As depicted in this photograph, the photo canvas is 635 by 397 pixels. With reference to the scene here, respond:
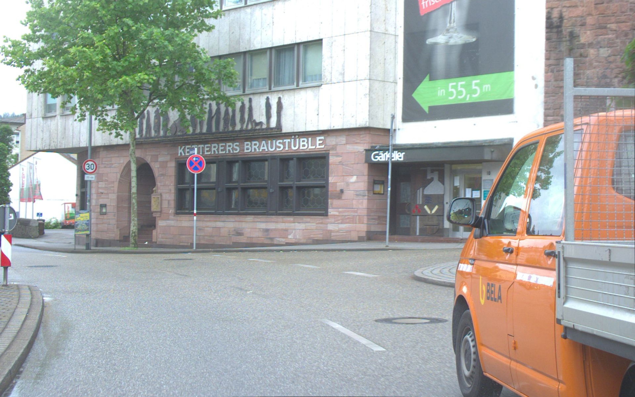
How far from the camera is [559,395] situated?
596cm

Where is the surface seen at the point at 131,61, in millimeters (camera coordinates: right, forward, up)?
(-6523, 40168, 4687)

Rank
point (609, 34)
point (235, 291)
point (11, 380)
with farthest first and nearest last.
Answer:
point (609, 34), point (235, 291), point (11, 380)

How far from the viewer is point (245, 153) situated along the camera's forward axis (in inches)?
1707

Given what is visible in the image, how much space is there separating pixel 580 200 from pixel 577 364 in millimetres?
819

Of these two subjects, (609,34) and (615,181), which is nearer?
(615,181)

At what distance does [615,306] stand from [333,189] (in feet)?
114

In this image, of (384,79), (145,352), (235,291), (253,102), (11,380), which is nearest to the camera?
(11,380)

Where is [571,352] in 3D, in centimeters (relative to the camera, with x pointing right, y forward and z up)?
(130, 574, -79)

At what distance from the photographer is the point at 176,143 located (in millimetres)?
46396

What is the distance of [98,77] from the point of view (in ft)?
123

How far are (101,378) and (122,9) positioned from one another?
99.0 ft

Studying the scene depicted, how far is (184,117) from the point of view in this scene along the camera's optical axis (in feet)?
151

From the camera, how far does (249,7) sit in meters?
43.8

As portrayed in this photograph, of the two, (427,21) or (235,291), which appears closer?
(235,291)

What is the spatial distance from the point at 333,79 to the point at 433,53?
3.77 meters

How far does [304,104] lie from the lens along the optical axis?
4030 centimetres

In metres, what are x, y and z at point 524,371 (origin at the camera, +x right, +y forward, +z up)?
(1.23, 6.71, -1.04)

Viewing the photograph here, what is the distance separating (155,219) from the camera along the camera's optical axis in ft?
165

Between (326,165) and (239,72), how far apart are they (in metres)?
4.49

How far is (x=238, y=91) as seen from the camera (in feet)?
145

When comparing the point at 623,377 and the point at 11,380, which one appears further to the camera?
the point at 11,380

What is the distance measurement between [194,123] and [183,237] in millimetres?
7489
